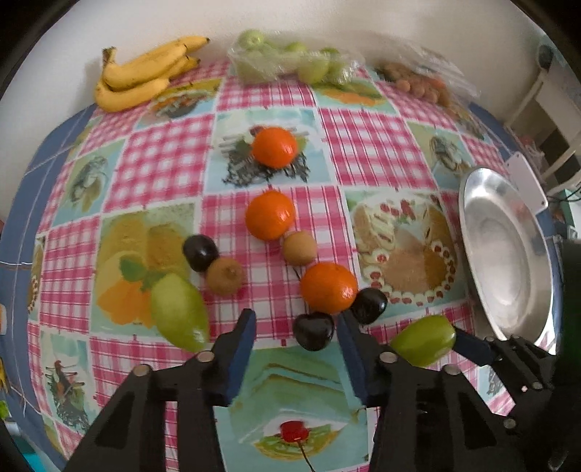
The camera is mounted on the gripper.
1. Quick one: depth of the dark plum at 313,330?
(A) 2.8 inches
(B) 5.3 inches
B
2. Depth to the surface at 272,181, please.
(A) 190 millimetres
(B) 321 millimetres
A
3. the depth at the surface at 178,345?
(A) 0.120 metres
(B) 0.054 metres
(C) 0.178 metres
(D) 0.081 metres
A
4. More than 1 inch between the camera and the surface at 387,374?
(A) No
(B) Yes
B
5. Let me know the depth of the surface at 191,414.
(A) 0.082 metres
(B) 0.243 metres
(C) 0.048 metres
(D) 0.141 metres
C
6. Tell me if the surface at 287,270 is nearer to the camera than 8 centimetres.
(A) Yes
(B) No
B
